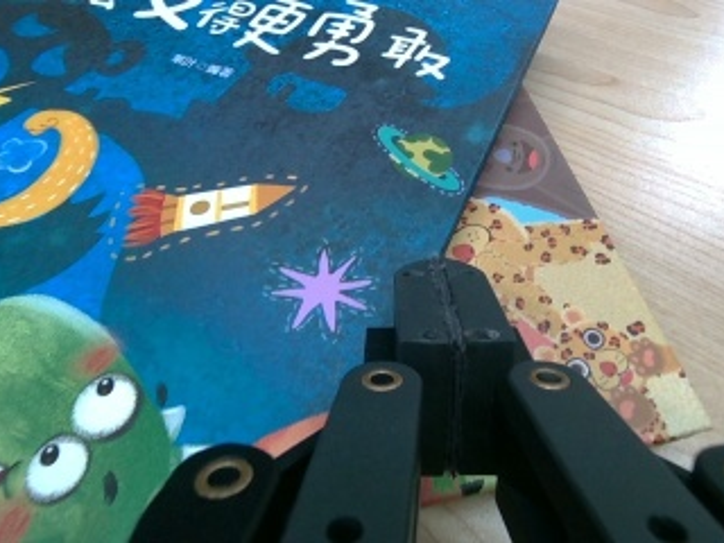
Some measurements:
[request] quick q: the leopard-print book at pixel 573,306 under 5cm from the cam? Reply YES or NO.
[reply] NO
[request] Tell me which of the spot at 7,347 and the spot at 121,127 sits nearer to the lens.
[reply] The spot at 7,347
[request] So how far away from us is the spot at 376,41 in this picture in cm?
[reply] ~16cm
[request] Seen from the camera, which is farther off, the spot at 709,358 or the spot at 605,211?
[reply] The spot at 605,211
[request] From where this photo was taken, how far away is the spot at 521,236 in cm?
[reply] ~12cm
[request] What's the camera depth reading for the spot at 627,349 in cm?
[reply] ~11cm
